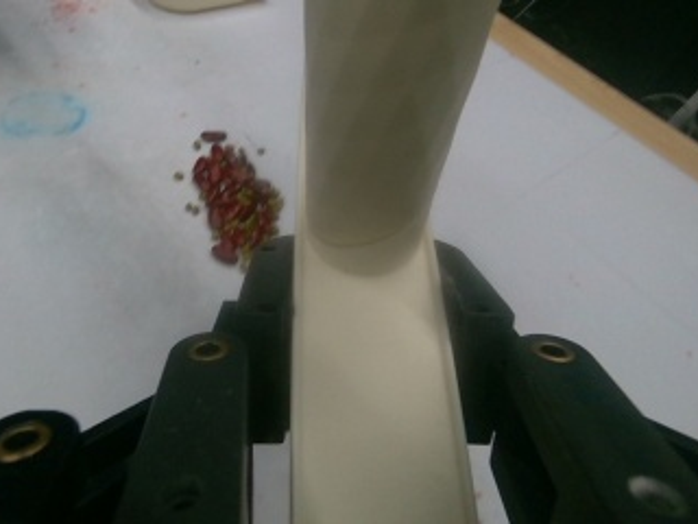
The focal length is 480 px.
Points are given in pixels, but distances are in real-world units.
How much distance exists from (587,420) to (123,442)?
0.062 meters

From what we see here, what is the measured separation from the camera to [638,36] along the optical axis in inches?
62.07

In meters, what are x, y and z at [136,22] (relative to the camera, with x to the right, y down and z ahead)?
(-0.168, -0.189, 0.361)

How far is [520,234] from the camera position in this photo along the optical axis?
1.036 feet

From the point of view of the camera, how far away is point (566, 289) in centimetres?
29.7

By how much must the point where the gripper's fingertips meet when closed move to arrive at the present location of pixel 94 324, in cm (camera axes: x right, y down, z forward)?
(-12.1, 2.3, 10.3)

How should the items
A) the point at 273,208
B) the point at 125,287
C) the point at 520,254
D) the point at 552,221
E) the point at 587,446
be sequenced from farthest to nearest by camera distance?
1. the point at 552,221
2. the point at 520,254
3. the point at 273,208
4. the point at 125,287
5. the point at 587,446

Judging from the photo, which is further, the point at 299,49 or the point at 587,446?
the point at 299,49

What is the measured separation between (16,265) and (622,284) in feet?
1.141

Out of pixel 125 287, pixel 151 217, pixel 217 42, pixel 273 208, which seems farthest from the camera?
pixel 217 42

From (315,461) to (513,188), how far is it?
306mm

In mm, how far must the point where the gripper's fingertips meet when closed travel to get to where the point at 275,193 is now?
187

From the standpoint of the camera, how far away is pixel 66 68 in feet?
1.028

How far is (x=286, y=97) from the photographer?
0.347 metres

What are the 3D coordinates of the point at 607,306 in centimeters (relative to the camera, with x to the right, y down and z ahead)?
(15.5, 2.7, 29.6)

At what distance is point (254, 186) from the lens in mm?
284

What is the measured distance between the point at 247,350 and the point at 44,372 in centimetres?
17.0

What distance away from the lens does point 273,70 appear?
36.2 centimetres

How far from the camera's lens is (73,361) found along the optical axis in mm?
203

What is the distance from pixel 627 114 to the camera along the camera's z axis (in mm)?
469

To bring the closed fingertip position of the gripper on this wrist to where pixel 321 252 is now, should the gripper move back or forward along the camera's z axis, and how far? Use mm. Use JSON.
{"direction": "back", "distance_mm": 17}

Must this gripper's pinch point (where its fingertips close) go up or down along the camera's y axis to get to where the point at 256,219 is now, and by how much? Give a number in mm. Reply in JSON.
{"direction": "up", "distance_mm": 31}

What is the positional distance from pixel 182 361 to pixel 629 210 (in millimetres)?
369

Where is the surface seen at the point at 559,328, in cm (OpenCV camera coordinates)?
(11.9, 3.8, 27.8)

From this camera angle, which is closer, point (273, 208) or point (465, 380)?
point (465, 380)

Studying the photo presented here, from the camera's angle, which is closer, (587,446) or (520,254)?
(587,446)

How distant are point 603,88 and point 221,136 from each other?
397 mm
